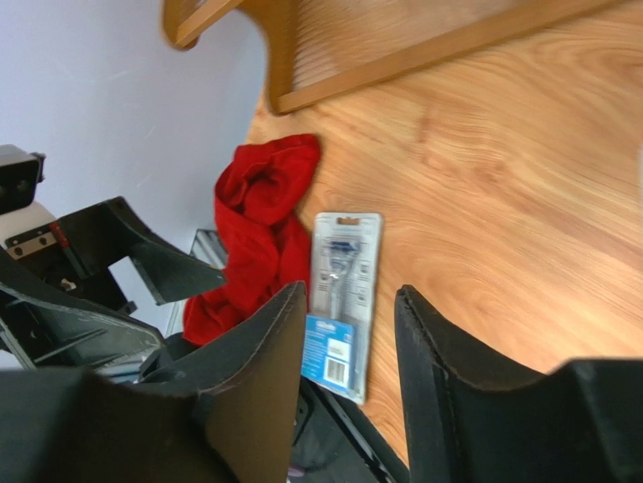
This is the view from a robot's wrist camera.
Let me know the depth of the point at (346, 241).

Roughly 47.1 centimeters.

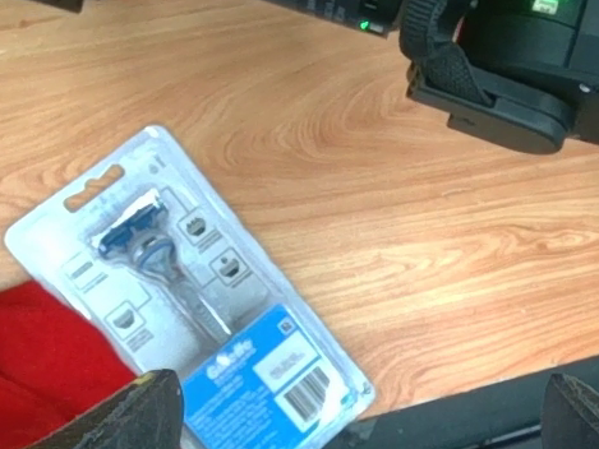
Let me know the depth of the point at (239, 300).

Roughly 46.2 centimeters.

